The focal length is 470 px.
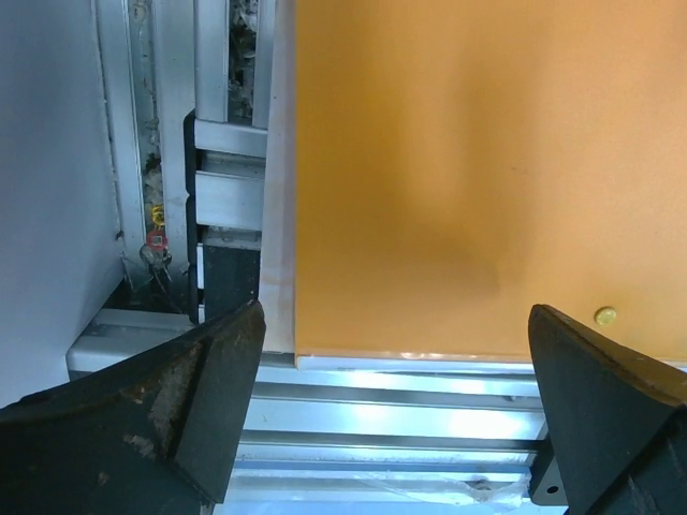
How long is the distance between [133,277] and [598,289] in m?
0.202

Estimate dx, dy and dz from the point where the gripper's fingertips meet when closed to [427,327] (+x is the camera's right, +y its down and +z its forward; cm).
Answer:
(1.5, 0.7, 2.1)

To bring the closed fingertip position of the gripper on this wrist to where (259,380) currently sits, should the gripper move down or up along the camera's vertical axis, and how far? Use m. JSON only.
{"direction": "down", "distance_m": 0.033}

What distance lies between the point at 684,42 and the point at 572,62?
3.2 centimetres

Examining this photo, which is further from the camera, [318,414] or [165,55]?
[318,414]

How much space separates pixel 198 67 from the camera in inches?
5.99

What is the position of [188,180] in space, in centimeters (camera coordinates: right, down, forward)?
(-5.5, -2.8, 17.4)

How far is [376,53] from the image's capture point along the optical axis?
12.9 cm

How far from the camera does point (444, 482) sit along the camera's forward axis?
9.25 inches

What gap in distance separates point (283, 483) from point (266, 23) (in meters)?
0.203

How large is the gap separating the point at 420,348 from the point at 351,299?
0.110ft

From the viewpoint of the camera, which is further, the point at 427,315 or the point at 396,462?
the point at 396,462

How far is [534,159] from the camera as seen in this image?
13.9 centimetres

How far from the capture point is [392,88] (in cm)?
13.3

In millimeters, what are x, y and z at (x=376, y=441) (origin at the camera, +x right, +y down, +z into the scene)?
(16, 89, 222)

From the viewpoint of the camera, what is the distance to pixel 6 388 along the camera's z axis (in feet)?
0.505

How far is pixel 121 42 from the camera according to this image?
17.7cm

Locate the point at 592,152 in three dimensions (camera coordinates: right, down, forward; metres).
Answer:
(0.078, -0.033, 0.138)

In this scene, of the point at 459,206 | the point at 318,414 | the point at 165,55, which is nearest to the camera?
the point at 459,206

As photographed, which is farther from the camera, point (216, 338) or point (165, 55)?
point (165, 55)

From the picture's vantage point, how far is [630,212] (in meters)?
0.146

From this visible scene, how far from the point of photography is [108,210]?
206 mm

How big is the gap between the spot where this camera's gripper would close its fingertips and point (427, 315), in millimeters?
24

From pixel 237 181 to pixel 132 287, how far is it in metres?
0.094

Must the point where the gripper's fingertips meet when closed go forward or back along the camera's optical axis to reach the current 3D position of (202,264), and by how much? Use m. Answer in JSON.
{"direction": "forward", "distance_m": 0.043}

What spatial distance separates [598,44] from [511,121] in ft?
0.103

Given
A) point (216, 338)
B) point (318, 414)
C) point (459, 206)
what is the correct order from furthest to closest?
1. point (318, 414)
2. point (459, 206)
3. point (216, 338)
